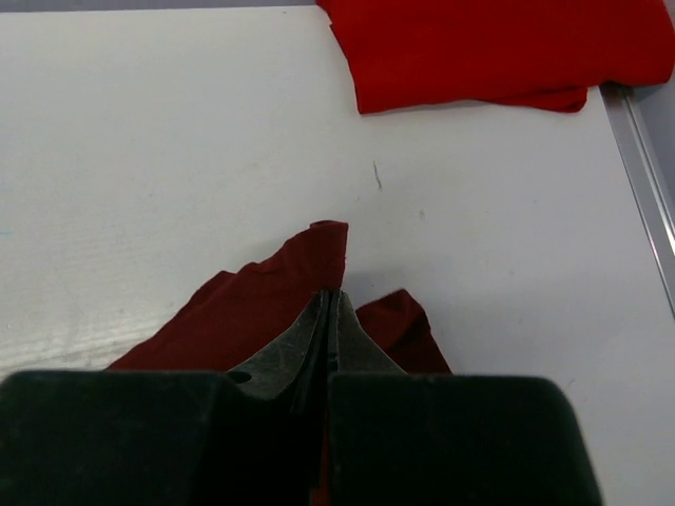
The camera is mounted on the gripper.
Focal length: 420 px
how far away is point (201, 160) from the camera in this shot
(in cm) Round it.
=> The camera is separated from point (201, 160) by 32 cm.
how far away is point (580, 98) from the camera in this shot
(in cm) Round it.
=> The camera is separated from point (580, 98) by 38 cm.
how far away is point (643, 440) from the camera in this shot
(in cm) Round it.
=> The camera is separated from point (643, 440) by 34 cm.
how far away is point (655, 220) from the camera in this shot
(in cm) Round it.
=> The camera is separated from point (655, 220) by 40 cm.
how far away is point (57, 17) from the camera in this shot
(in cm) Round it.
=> The camera is separated from point (57, 17) by 33 cm.
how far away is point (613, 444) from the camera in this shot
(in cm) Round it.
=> The camera is separated from point (613, 444) by 33 cm.
